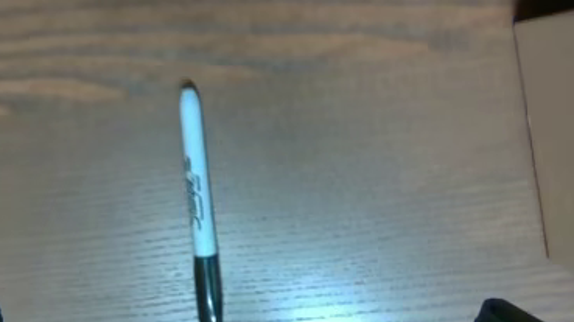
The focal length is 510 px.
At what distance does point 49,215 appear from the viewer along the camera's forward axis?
25.9 centimetres

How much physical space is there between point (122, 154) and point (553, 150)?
0.22 meters

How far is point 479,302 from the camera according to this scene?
300 millimetres

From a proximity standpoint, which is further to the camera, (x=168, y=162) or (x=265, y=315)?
(x=265, y=315)

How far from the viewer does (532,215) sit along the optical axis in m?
0.29

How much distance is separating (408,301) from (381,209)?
0.06 meters

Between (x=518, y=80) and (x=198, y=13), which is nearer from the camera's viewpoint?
(x=198, y=13)

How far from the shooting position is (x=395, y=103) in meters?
0.28

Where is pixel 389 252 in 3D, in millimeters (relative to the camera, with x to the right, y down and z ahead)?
(56, 50, 288)

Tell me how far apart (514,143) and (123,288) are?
8.93 inches

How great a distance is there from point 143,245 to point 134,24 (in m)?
0.12

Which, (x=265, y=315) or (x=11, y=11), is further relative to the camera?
(x=265, y=315)

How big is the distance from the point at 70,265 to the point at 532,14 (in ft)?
0.92

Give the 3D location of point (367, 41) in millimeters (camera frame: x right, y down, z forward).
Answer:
(41, -62, 267)

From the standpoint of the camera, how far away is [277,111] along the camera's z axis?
0.27 metres

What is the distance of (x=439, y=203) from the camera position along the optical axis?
0.29m

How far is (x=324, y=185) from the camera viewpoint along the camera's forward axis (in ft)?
0.91

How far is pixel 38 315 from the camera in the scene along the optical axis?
267 millimetres

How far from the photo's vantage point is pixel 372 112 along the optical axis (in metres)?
0.27

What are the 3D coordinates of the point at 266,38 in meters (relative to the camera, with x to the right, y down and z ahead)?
(-0.011, -0.064, 0.260)
